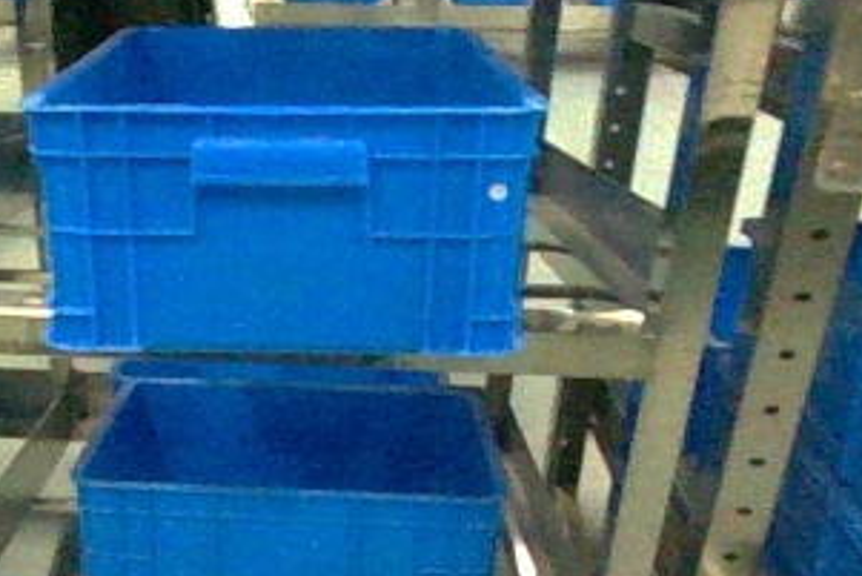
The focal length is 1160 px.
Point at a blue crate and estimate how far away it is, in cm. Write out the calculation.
Location: (256, 508)
Edges: (80, 503), (501, 520)
Apparent size = √((501 - 80)² + (520 - 503)²) = 421 px
Actual size ≈ 40.6 cm
Distance from the camera = focal length · actual size / apparent size = 1160 · 40.6 / 421 = 111.9 cm
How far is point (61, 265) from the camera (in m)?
0.748
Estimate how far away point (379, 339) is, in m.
0.752
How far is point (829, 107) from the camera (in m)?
0.796
